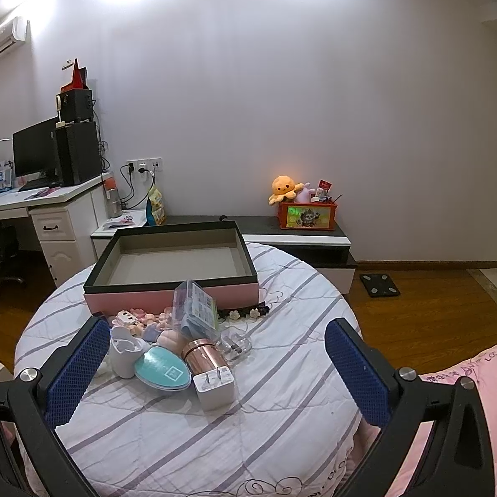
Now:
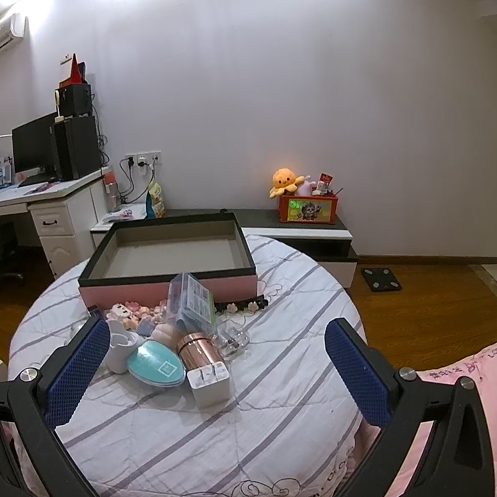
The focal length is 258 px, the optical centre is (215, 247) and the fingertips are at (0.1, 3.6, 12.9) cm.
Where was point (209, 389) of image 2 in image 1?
[214, 393]
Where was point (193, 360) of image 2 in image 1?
[199, 365]
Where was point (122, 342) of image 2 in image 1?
[128, 348]
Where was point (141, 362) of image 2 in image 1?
[148, 368]
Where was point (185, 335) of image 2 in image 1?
[190, 341]
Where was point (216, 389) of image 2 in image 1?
[221, 392]
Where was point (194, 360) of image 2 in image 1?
[199, 365]
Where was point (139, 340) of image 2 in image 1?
[145, 346]
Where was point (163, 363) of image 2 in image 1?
[170, 368]
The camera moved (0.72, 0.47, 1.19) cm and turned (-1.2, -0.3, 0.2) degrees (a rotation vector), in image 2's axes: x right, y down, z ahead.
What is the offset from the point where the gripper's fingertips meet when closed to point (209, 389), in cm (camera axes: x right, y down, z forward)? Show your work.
In image 1: (214, 393)
Lens distortion: too large to triangulate
Estimated depth ~ 22.8 cm
Right of the camera ~ -0.7 cm
Down from the camera ~ 14.1 cm
Offset = (right, down, depth) - fingertips = (-0.7, 14.1, 22.8) - (0.1, 3.6, 12.9) = (-0.8, 10.5, 9.9) cm
Would the fingertips close on that exact spot? no
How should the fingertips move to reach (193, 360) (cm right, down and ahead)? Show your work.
In image 1: (199, 365)
Lens distortion: small
With the camera's turn undone = (199, 365) rotated by (1.2, 0.3, -0.2) degrees = (201, 359)
Parallax in x = 201 - 193 = 8 px, too small to triangulate
Estimated depth ~ 25.7 cm
Right of the camera ~ -2.4 cm
Down from the camera ~ 12.2 cm
Offset = (right, down, depth) - fingertips = (-2.4, 12.2, 25.7) - (0.1, 3.6, 12.9) = (-2.5, 8.6, 12.8) cm
Would the fingertips close on that exact spot? no
